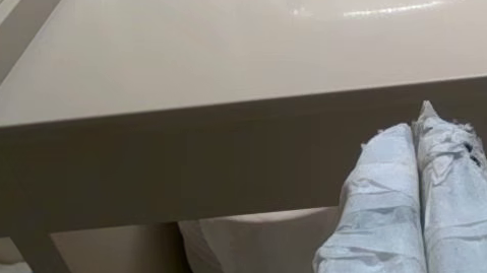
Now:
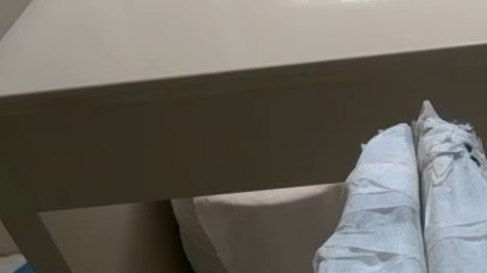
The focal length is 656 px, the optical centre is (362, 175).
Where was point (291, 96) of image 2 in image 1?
[297, 126]
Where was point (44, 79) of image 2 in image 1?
[57, 108]
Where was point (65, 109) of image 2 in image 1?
[78, 137]
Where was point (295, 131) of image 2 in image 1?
[300, 158]
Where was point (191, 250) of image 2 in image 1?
[196, 263]
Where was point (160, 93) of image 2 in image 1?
[170, 123]
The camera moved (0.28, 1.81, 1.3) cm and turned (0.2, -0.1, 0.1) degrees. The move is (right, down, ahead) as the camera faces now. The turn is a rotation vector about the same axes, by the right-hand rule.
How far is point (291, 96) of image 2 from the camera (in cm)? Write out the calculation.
Same point in image 1: (297, 126)
Lens distortion: small
Without the rotation = (297, 126) rotated by (-0.2, 0.1, -0.1) degrees = (298, 128)
Shift in y = 128 - 96 = 32 px
Pixels from centre = 128 - 175 = -47 px
Depth = (focal length * move down - pixels from centre * move ahead) / shift = (656 * 1.81 - (-47) * 1.3) / 32 = (1187.36 - (-61.1)) / 32 = 1248.46 / 32 = 39.0 cm
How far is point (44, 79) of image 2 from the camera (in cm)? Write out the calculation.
Same point in image 1: (57, 108)
Lens distortion: small
Without the rotation = (57, 108) rotated by (-0.2, 0.1, -0.1) degrees = (58, 111)
Shift in y = 111 - 79 = 32 px
Pixels from centre = 111 - 175 = -64 px
Depth = (focal length * move down - pixels from centre * move ahead) / shift = (656 * 1.81 - (-64) * 1.3) / 32 = (1187.36 - (-83.2)) / 32 = 1270.56 / 32 = 39.7 cm
